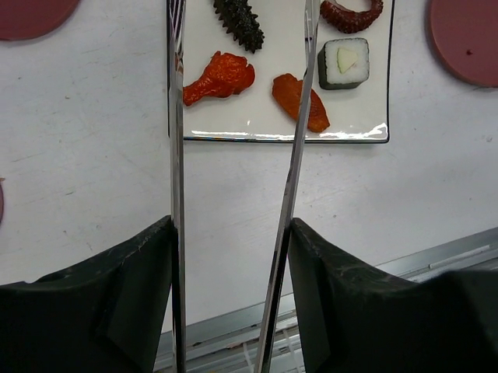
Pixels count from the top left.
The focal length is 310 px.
tool tip to the sushi roll along axis (centimetres) ... 18.8
gripper advance to level with the square plate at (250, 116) (centimetres) ... 16.3
hand lateral shift for the sushi roll (centimetres) ... right: 9.6
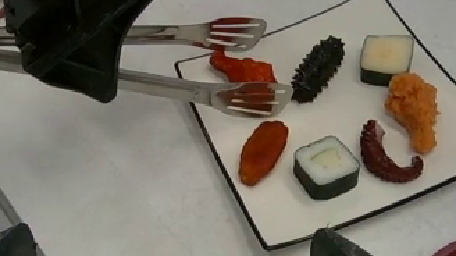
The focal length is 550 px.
tool tip to the white sushi roll at (327, 167) along axis (centimetres) ... 19.1
gripper advance to level with the square white plate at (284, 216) (centimetres) ... 16.5
hand lateral shift for the square white plate (centimetres) ... right: 7.6
